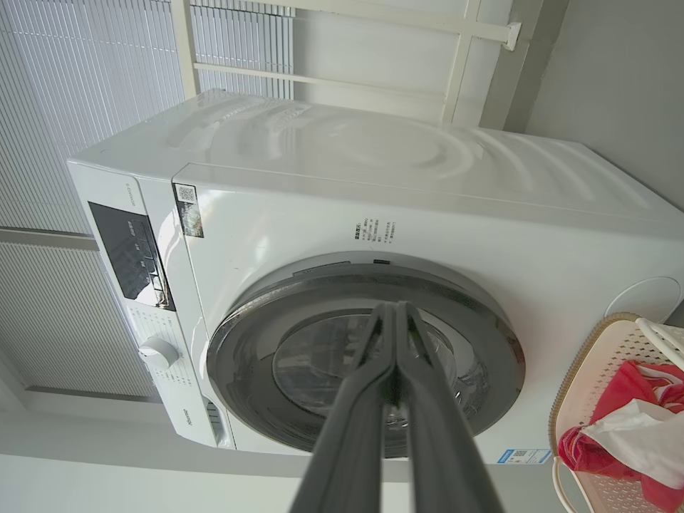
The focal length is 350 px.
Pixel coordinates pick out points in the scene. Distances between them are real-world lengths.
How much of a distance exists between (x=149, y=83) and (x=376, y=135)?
0.874 metres

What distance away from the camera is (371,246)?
0.415 meters

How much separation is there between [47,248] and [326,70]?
1285mm

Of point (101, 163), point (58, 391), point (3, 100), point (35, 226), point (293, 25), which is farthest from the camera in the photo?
point (58, 391)

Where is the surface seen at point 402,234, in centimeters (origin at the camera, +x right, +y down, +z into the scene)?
(6.7, -2.6, 40.1)

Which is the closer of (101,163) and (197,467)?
(101,163)

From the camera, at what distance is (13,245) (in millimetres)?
1458

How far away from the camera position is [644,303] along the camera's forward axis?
420mm

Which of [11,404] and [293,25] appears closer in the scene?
[293,25]

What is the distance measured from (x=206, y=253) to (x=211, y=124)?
0.726 feet

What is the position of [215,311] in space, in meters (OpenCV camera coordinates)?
(-0.175, 0.076, 0.503)

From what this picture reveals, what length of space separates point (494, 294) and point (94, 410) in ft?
7.370

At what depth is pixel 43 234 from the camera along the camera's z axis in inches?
56.06

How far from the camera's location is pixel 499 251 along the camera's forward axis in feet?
1.315

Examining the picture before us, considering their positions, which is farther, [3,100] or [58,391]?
[58,391]

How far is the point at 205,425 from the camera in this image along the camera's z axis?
68.3cm

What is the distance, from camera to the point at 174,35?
101.4 centimetres

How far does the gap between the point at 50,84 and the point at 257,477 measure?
1700mm

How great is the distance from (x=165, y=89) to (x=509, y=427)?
1268 millimetres

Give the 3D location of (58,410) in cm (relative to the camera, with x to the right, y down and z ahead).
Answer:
(-147.1, 79.9, 192.7)

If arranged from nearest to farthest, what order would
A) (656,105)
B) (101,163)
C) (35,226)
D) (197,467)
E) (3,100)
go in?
(101,163)
(656,105)
(3,100)
(35,226)
(197,467)

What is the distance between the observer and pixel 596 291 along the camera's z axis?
1.379ft

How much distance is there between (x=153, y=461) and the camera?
1729 millimetres
